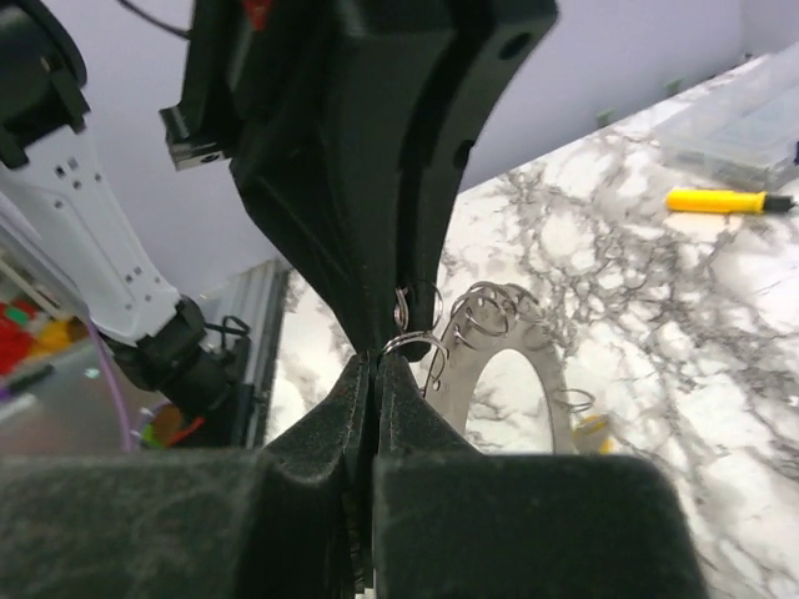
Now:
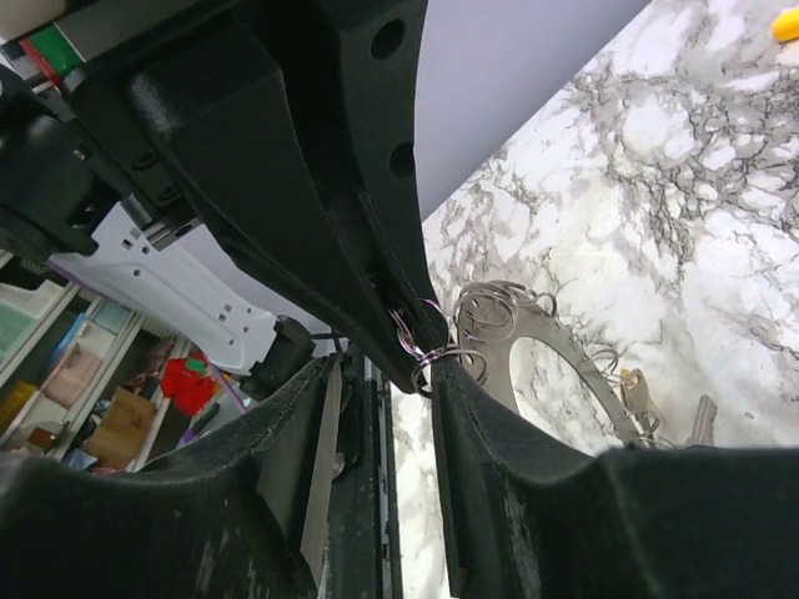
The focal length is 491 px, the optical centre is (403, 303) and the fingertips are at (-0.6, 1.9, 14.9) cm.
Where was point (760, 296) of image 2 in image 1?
[620, 399]
